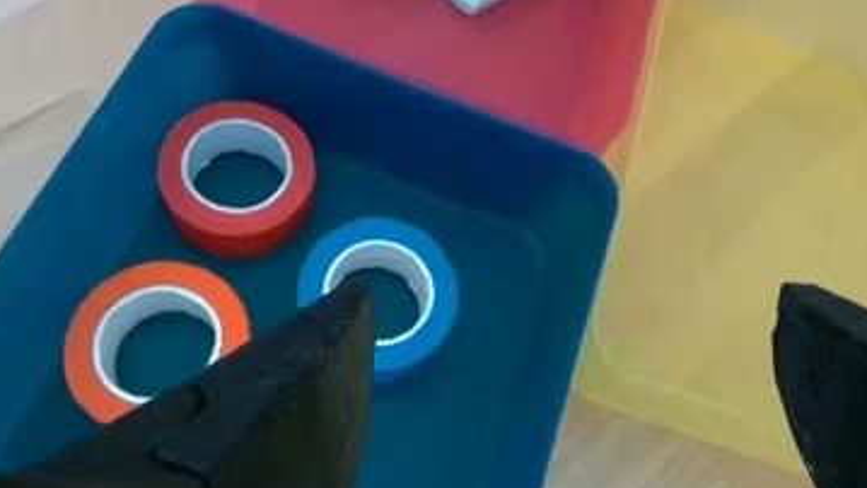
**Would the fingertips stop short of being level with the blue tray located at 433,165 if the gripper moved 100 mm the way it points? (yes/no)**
yes

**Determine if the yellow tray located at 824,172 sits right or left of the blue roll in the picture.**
right

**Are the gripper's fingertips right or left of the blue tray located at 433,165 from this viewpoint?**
right

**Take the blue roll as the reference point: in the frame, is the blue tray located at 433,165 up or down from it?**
up

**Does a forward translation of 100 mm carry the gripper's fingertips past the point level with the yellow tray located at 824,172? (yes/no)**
no

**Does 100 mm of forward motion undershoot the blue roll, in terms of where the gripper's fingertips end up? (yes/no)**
yes

